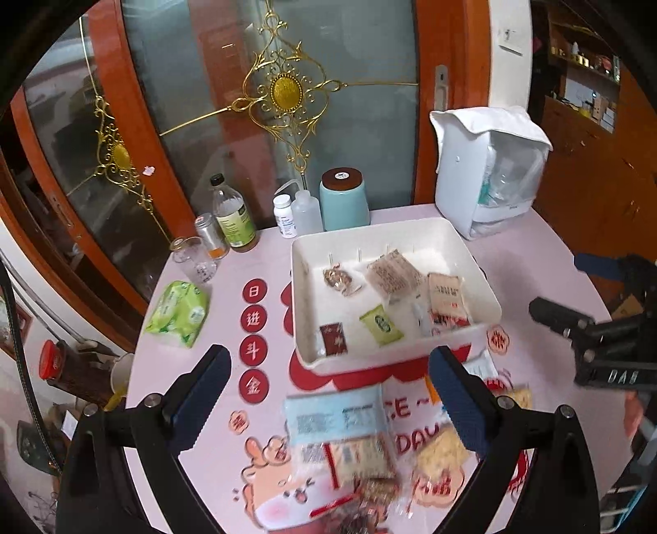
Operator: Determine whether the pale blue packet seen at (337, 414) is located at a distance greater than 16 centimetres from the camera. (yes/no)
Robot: yes
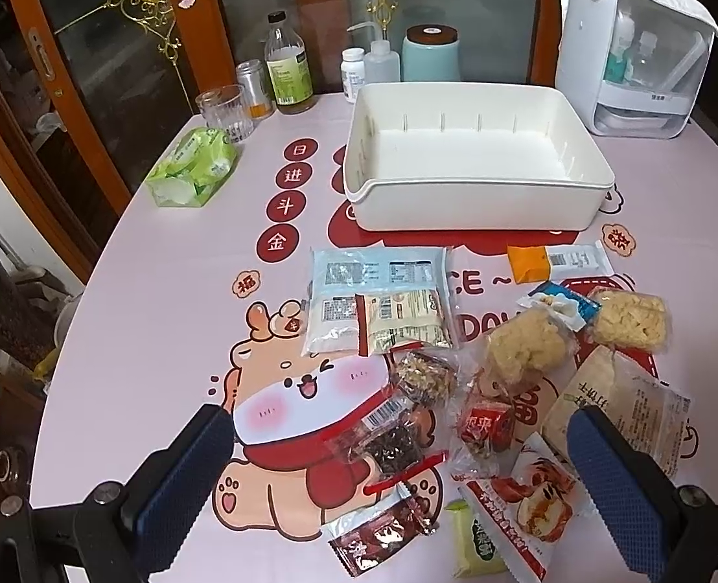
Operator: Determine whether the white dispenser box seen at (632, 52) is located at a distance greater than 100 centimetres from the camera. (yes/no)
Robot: no
